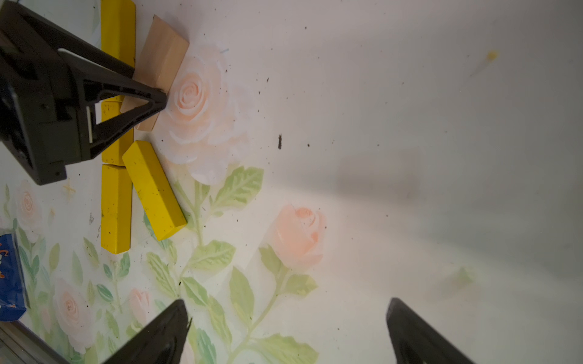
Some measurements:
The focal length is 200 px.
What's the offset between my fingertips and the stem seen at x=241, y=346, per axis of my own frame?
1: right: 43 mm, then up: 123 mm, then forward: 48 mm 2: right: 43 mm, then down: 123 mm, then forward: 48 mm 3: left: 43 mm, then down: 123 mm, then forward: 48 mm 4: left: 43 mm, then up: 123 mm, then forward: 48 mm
3
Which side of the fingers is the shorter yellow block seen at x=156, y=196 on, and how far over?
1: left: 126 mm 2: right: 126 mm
1
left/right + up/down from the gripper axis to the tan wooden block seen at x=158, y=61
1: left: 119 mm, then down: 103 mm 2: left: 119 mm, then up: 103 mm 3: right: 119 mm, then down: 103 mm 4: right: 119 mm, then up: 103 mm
2
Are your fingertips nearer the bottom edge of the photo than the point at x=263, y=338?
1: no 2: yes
1
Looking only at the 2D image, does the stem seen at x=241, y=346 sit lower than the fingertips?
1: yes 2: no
1
